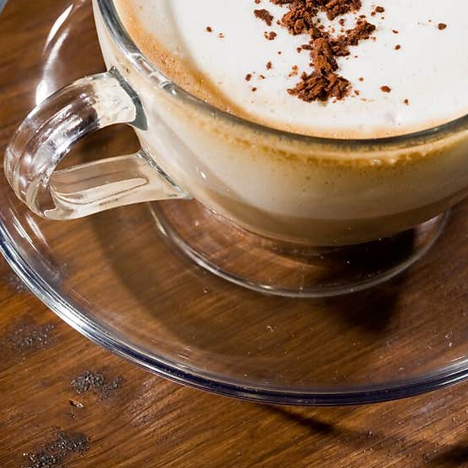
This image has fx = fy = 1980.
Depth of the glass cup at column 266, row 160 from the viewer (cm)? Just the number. 36.4
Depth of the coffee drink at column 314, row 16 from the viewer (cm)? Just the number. 38.6
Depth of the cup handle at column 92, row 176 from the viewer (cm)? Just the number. 39.4
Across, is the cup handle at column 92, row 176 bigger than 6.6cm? No.
